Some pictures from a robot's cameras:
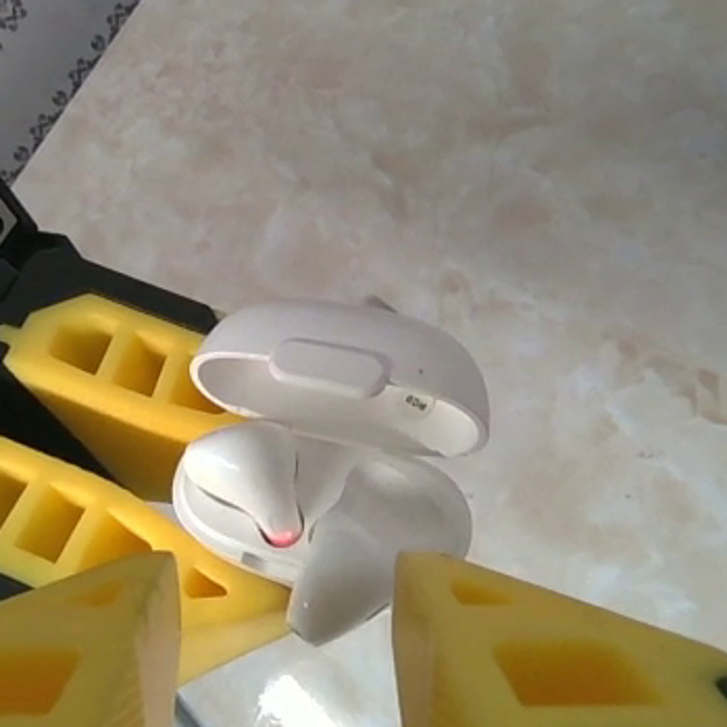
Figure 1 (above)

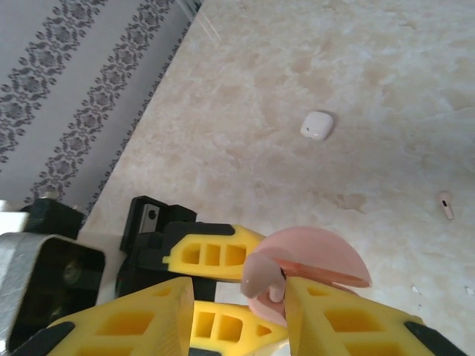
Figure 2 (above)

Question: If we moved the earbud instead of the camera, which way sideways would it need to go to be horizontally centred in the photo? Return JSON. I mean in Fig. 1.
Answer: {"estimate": "right"}

